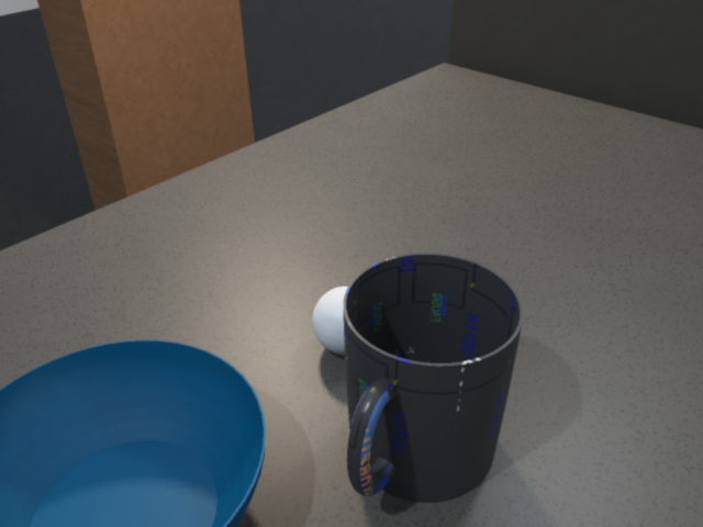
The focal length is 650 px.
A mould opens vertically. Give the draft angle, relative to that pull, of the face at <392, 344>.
2°
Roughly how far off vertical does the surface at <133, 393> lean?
34°
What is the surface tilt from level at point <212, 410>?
56°
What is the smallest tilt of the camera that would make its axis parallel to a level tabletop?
35°
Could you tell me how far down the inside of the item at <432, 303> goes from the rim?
8.9 centimetres
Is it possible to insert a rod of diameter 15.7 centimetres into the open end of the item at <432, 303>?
no
